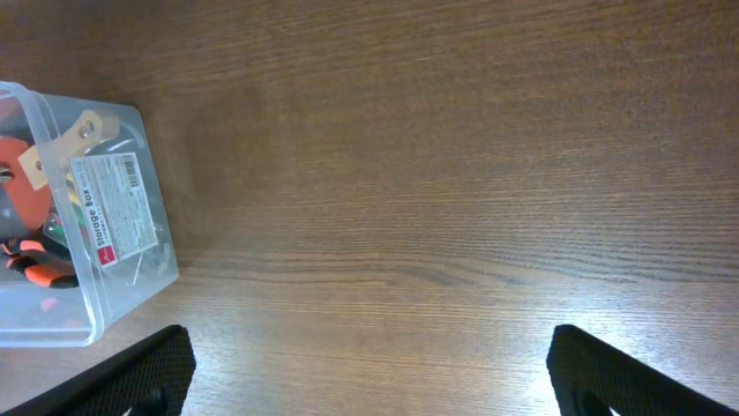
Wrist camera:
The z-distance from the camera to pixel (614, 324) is 27.3 cm.
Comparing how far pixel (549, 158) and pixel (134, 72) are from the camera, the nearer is pixel (549, 158).
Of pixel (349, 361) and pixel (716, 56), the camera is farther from pixel (349, 361).
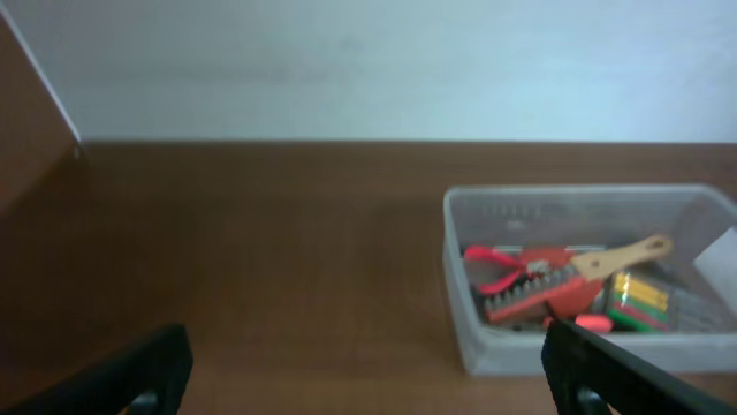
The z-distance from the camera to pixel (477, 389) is 36.4 cm.
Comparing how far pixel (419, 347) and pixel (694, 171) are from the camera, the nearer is pixel (419, 347).
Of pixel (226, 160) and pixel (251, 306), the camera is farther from pixel (226, 160).
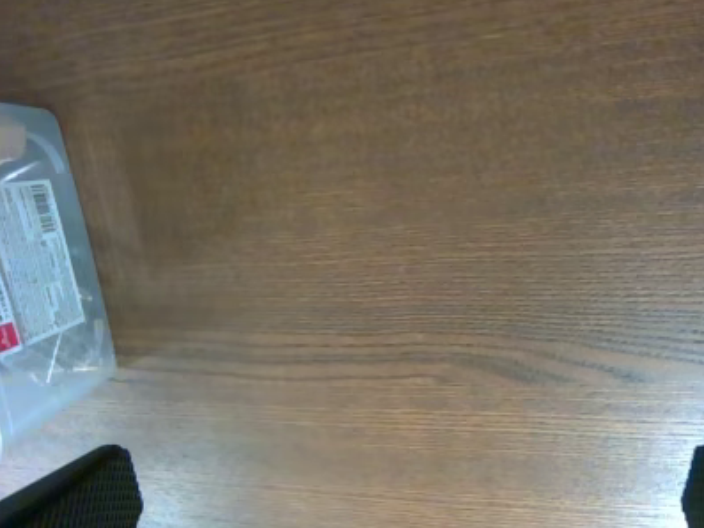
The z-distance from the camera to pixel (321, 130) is 29.7 cm.
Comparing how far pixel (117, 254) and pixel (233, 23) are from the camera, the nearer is pixel (233, 23).
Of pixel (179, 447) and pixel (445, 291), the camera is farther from pixel (179, 447).
